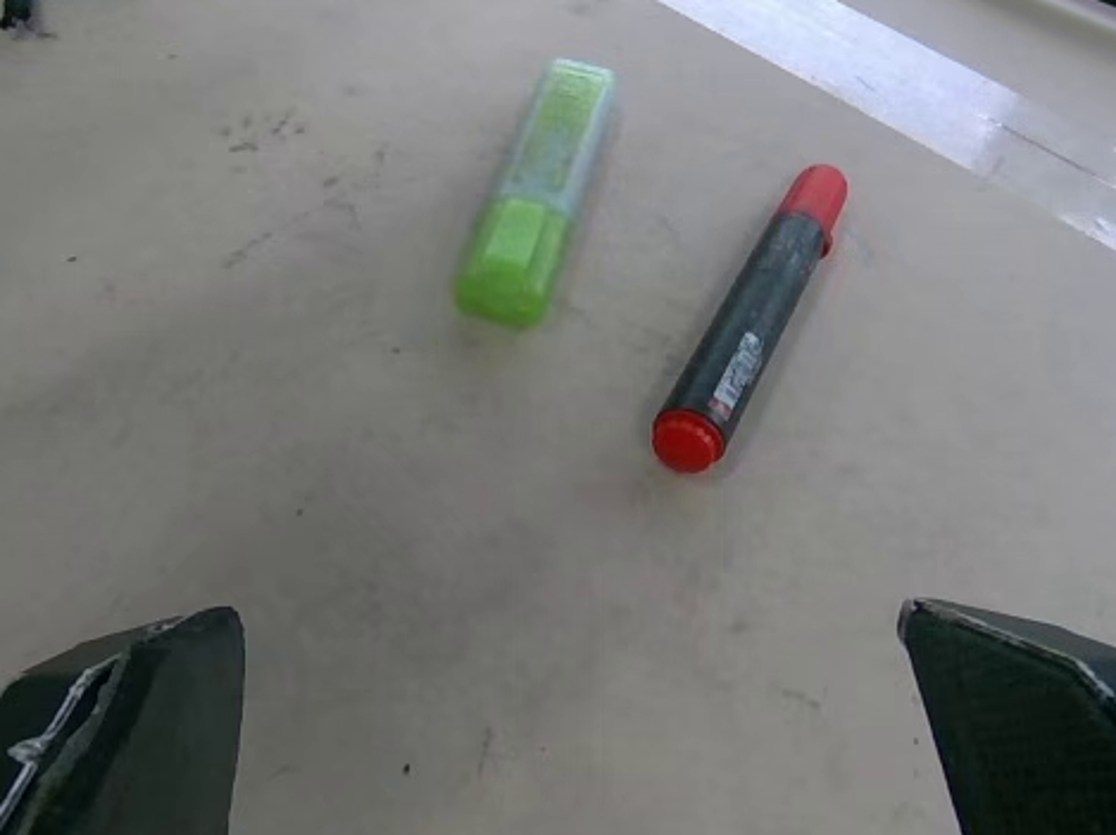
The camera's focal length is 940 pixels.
1. Across, is the highlighter @ (536,191) bigger than 1 cm? Reply YES or NO.
YES
